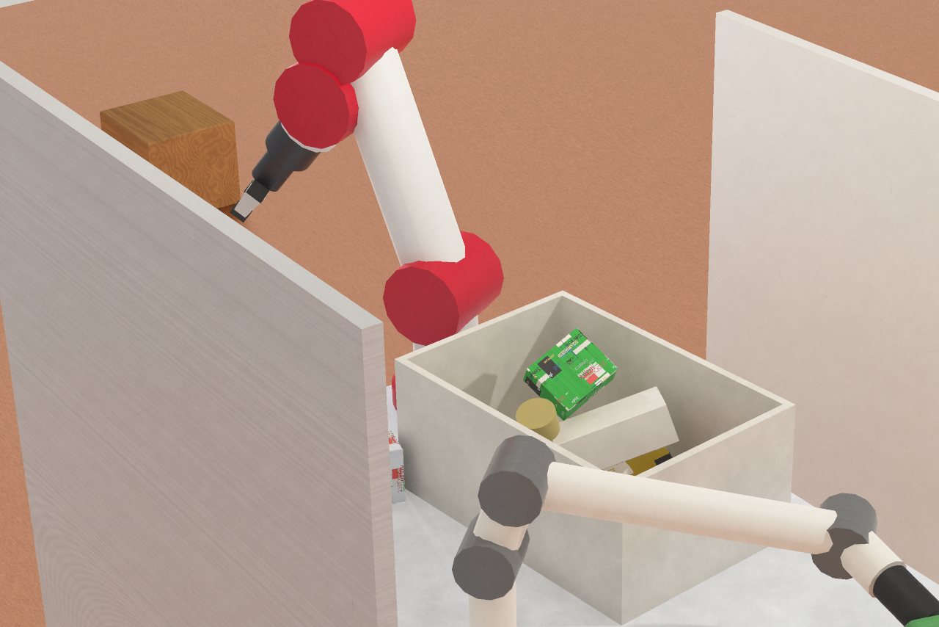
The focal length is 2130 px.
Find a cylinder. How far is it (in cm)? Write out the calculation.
Location: (539, 417)
Edge pixels: (521, 404), (560, 426)
Span in pixels = √((560 - 521)² + (426 - 404)²) = 45 px
Actual span ≈ 5.0 cm
Depth = focal length · actual span / span in pixels = 2130 · 5.0 / 45 = 236.7 cm
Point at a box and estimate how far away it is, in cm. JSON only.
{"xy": [619, 430], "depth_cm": 238.6}
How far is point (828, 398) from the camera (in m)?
2.880
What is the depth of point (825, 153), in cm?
274.5
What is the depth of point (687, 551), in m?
2.297
